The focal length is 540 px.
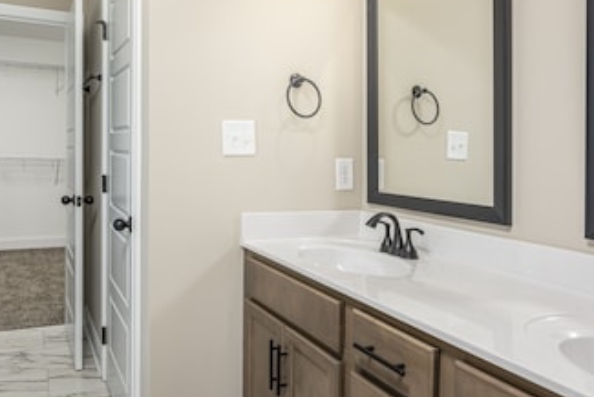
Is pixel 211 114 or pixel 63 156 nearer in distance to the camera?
pixel 211 114

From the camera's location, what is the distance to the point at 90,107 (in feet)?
10.9

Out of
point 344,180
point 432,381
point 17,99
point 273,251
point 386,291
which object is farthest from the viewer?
point 17,99

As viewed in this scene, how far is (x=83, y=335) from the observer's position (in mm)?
3229

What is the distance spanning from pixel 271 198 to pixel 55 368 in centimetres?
186

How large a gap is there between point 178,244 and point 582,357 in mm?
1267

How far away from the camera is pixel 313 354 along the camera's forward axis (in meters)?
1.58

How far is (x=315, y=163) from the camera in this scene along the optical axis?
2194 mm

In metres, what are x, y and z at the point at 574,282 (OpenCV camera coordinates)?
(0.72, 0.22, 1.50)

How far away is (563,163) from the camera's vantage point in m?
1.56

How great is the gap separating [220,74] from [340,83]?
0.54 meters

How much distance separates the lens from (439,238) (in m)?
1.93

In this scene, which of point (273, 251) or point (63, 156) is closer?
point (273, 251)

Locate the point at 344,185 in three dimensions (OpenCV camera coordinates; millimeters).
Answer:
(187, -55, 2266)

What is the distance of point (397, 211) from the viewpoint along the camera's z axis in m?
2.14

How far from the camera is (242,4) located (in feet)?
6.54

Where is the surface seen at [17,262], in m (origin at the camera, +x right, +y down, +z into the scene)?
(-2.85, 0.65, 5.20)

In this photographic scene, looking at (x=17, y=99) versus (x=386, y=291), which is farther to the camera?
(x=17, y=99)

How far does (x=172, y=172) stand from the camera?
1889 mm

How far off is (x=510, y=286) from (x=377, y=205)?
2.51ft

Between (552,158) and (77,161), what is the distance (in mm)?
2366

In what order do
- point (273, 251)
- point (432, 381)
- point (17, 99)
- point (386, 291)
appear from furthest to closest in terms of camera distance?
point (17, 99), point (273, 251), point (386, 291), point (432, 381)

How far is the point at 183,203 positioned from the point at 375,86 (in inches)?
36.1
